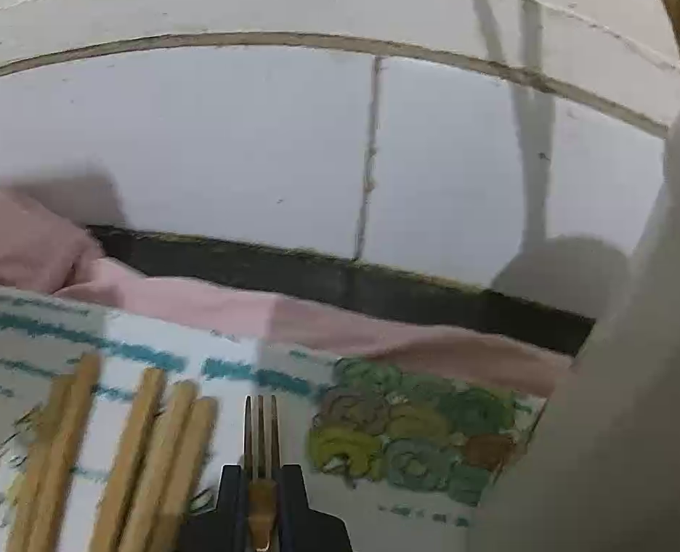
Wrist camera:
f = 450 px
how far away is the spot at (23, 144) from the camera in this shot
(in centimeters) 17.7
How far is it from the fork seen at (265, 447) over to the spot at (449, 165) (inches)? 4.7
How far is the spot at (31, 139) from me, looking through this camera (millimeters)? 175
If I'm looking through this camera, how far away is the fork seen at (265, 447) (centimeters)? 12.6
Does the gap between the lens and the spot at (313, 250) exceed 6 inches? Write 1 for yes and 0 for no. 1
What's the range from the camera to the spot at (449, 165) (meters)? 0.164
